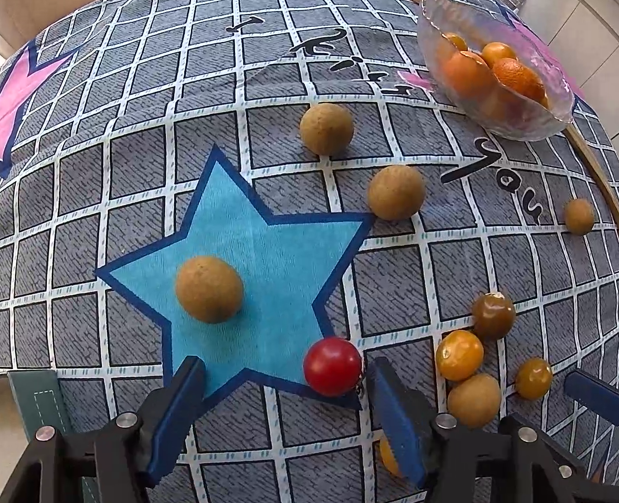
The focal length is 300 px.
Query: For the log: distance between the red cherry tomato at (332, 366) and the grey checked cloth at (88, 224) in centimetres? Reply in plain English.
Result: Around 14.2 centimeters, point to point.
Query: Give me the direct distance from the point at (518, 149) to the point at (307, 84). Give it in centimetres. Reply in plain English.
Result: Around 14.7 centimeters.
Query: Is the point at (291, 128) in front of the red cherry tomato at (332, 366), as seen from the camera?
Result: no
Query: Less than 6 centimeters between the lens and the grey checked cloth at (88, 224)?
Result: no
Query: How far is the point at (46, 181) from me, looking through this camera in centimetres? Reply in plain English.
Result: Its depth is about 12.8 centimeters.
